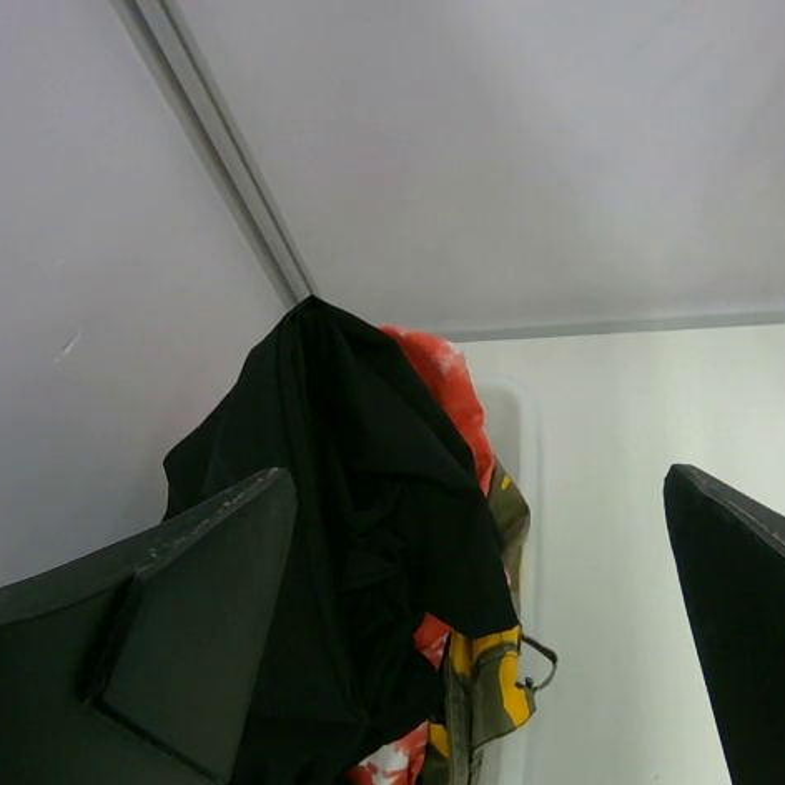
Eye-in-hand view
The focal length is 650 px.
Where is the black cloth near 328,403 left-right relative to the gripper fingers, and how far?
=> I'd say 7.5 centimeters to the left.
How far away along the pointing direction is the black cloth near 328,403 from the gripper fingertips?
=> 12.8 centimeters in the pointing direction.
